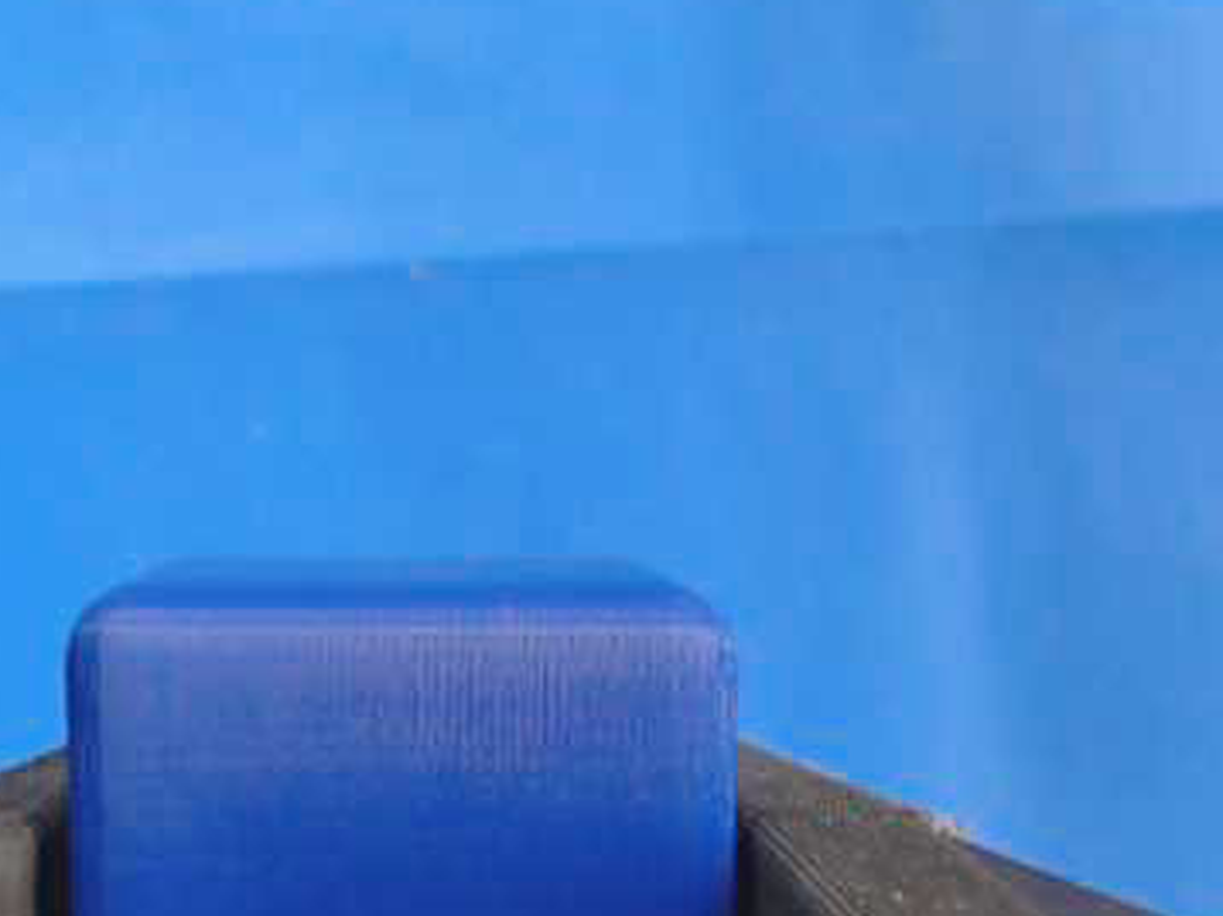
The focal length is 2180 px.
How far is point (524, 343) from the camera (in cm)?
39.2
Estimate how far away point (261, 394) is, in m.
0.393
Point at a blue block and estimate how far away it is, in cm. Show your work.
Pixel: (401, 890)
Edges: (70, 898), (736, 898)
Size in the image = 736 - 70 = 666 px
Physical size ≈ 4.0 cm
Depth = focal length × physical size / size in the image = 2180 × 4.0 / 666 = 13.1 cm
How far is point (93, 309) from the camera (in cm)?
39.3
